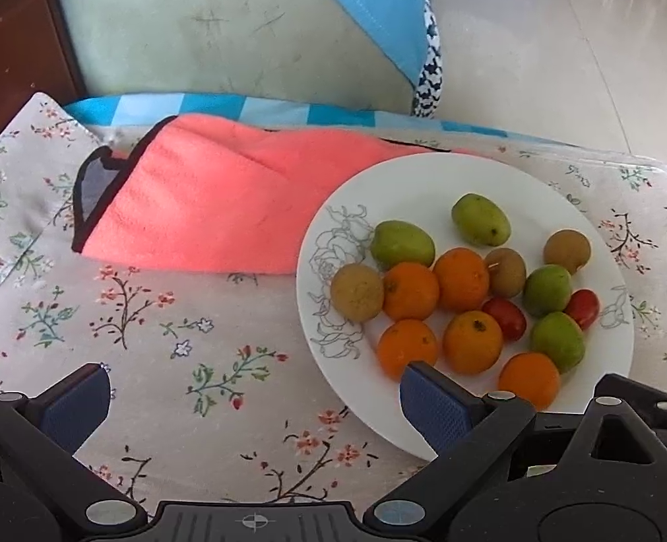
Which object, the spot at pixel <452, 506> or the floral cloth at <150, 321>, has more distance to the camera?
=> The floral cloth at <150, 321>.
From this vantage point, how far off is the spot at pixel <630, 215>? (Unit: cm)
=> 33.7cm.
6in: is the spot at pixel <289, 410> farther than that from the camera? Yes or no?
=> Yes.
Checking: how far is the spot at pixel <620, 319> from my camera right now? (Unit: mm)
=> 263mm.
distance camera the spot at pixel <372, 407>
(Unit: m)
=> 0.227m.
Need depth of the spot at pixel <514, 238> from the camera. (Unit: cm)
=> 30.3cm.
